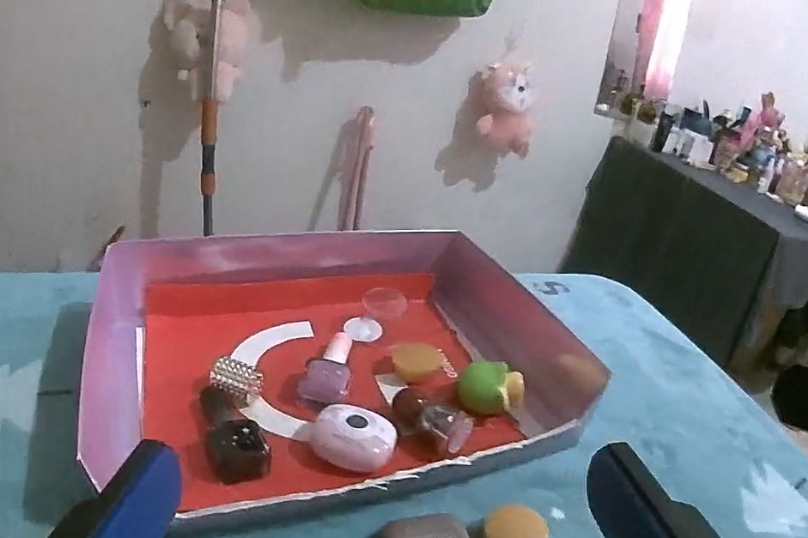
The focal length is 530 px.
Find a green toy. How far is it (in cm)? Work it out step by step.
Location: (488, 389)
Edges: (456, 388), (523, 388)
Apparent size = 523 − 456 = 67 px
Actual size ≈ 4.8 cm
Depth = focal length × actual size ÷ apparent size = 530 × 4.8 ÷ 67 = 38.0 cm
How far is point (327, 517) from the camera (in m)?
0.280
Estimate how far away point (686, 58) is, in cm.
138.2
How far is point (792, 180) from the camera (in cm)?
135.6
